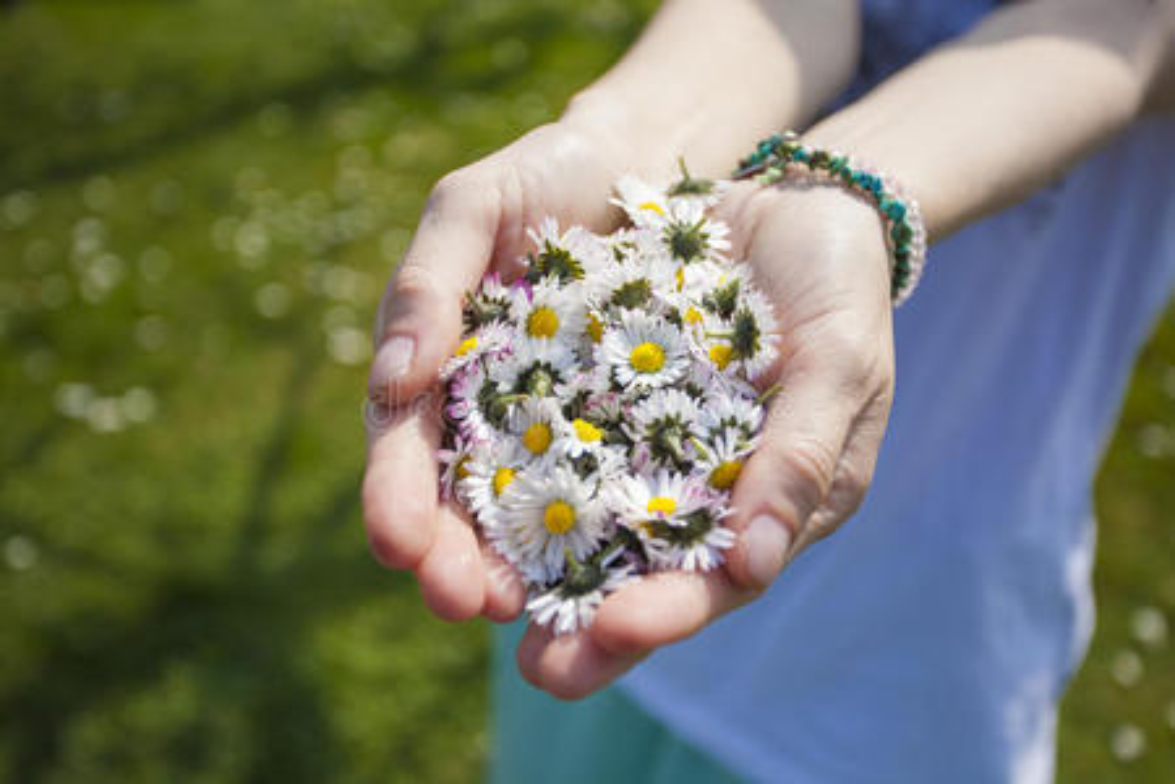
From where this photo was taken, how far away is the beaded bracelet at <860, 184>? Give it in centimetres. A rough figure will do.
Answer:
39 cm
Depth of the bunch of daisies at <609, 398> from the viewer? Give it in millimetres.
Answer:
398 mm
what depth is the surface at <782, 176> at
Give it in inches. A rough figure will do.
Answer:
16 in
